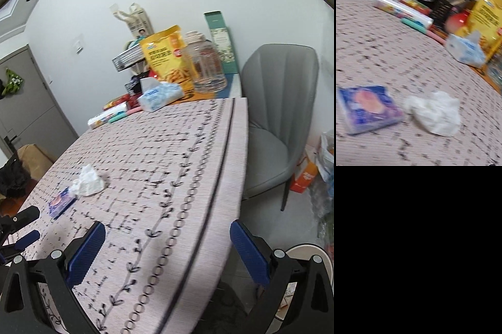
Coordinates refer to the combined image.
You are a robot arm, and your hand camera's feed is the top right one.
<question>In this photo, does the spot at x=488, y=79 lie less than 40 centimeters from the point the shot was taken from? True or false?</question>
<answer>false</answer>
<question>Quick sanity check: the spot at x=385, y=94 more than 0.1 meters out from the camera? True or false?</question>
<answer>true</answer>
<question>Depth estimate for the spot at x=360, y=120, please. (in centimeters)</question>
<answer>About 15.7 centimeters.</answer>
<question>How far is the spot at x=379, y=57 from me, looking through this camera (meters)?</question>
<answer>Approximately 0.306 meters.</answer>
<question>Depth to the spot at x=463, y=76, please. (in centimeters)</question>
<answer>Around 45.5 centimeters.</answer>
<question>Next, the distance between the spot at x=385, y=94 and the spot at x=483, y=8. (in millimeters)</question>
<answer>Roughly 612 millimeters.</answer>
